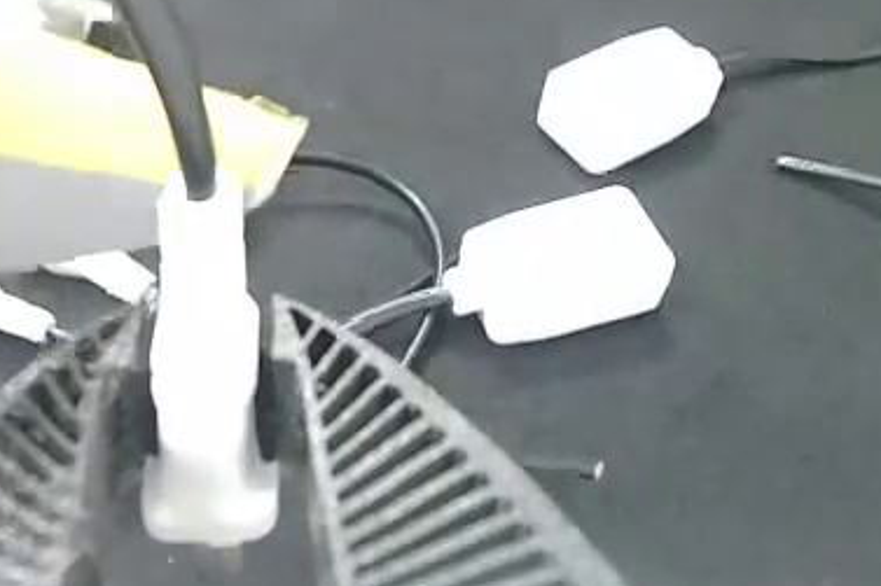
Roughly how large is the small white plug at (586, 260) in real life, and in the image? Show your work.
Physical size: about 5.6 cm
Opposite edges: (451, 298), (662, 240)
Apparent size = sqrt((662 - 451)^2 + (298 - 240)^2) = 219 px
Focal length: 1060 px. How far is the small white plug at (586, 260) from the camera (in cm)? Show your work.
Distance from the camera = focal length * physical size / apparent size = 1060 * 5.6 / 219 = 27.1 cm
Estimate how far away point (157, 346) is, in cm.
12.1
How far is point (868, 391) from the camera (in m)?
0.27
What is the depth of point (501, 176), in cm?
31.7
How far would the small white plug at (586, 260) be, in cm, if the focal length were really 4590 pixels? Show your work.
Distance from the camera = focal length * physical size / apparent size = 4590 * 5.6 / 219 = 117.4 cm
